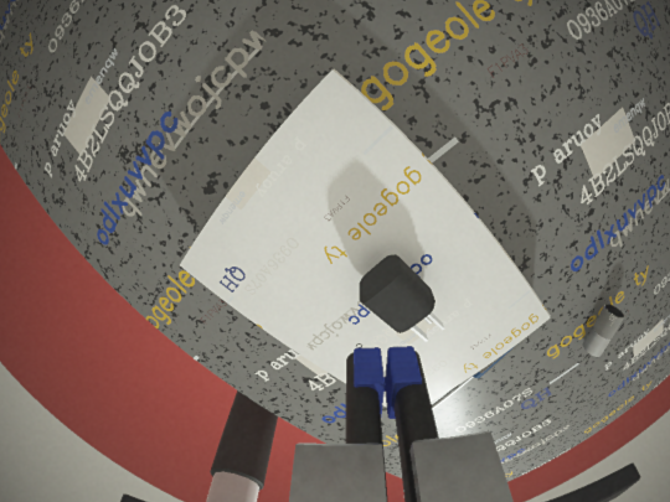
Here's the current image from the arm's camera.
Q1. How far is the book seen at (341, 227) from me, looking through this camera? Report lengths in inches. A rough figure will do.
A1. I'd say 7 inches.

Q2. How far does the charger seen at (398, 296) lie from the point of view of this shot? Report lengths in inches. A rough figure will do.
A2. Depth: 6 inches.

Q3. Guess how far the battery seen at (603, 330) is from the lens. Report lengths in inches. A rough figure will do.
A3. 8 inches from the camera.

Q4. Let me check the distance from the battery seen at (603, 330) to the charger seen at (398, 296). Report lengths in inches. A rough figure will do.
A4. Estimated: 9 inches.

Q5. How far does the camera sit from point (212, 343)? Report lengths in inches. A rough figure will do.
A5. Looks like 10 inches.

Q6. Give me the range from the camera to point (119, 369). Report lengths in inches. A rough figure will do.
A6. Looks like 63 inches.

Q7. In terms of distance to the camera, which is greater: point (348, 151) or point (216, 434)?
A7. Point (216, 434), I'd say.

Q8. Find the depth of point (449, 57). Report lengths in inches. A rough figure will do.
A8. The depth is 6 inches.

